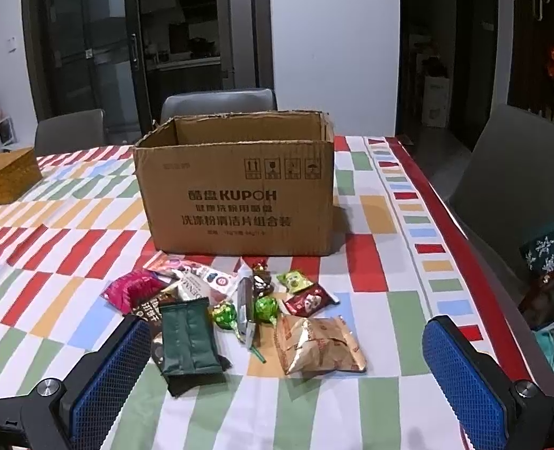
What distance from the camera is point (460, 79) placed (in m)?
2.902

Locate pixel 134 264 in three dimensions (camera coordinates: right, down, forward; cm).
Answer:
(-19.3, 5.5, 41.8)

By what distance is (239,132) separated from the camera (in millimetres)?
477

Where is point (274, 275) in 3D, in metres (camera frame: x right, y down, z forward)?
(-0.003, 0.060, 0.392)

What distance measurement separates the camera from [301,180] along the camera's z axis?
0.355m

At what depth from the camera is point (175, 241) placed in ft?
1.376

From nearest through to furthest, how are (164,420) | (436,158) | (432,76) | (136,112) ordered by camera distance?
(164,420), (136,112), (436,158), (432,76)

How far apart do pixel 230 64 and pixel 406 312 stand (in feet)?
5.656

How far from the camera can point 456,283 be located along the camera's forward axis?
0.353 m

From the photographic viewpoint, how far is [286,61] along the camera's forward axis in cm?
141.4

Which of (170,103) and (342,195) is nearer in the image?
(342,195)

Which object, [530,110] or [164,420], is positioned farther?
[530,110]

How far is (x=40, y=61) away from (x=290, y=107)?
1673 millimetres

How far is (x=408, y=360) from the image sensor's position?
274mm

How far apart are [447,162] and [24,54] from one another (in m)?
3.323

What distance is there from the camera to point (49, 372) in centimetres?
26.4

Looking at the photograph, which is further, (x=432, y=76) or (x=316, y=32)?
(x=432, y=76)

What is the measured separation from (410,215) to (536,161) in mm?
440

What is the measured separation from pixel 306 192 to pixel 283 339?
16.4 centimetres

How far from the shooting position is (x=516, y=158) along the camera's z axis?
65.5 cm

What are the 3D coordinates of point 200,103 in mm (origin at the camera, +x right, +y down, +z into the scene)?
(-235, -370, 947)

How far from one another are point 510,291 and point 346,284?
0.517m

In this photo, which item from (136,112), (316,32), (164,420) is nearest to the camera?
(164,420)
